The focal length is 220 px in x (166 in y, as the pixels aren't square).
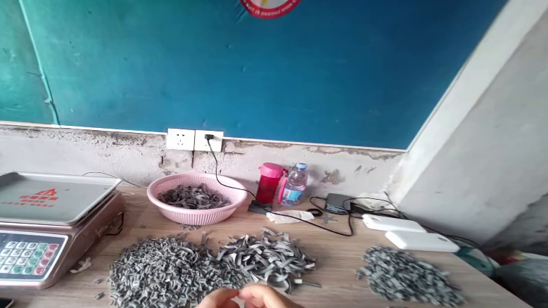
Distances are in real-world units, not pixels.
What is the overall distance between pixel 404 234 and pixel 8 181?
110.5cm

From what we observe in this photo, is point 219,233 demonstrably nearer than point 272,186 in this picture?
Yes

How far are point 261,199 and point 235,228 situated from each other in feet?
0.658

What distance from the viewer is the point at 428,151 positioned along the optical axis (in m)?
0.824

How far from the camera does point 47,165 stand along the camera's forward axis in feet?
2.027

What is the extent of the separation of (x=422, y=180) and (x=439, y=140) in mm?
170

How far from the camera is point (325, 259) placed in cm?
52.8

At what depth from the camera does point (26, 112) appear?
531mm

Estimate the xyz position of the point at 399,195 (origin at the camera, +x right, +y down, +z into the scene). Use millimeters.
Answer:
(417, 198, 876)

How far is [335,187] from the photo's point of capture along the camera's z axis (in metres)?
0.900

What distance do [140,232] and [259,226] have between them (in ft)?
1.079

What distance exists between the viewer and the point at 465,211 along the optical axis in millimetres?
972

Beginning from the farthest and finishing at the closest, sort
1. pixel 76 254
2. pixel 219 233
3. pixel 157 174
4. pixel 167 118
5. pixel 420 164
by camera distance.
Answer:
1. pixel 420 164
2. pixel 157 174
3. pixel 167 118
4. pixel 219 233
5. pixel 76 254

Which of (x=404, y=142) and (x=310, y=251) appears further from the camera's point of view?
(x=404, y=142)

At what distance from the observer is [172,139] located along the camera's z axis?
67.6 cm

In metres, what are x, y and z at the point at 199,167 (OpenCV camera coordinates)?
(-0.258, 0.058, 0.738)

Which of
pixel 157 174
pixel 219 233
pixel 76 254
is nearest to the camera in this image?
pixel 76 254

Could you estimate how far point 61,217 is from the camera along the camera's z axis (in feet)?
1.127

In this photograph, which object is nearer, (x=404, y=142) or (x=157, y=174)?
(x=157, y=174)

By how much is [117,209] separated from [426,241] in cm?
84.5

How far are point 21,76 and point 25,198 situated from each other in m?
0.436

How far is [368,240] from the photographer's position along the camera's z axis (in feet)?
2.167

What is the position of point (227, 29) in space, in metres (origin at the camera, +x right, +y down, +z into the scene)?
(-0.119, -0.392, 0.587)
